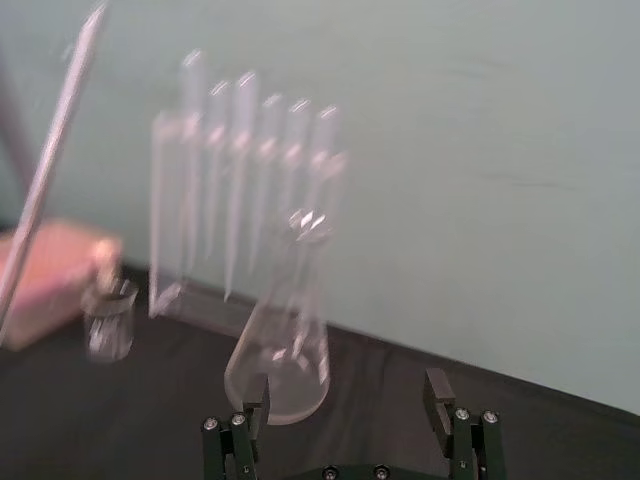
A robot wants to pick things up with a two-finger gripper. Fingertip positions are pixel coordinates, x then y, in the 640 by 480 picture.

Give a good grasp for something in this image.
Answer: [[59, 321], [160, 323]]

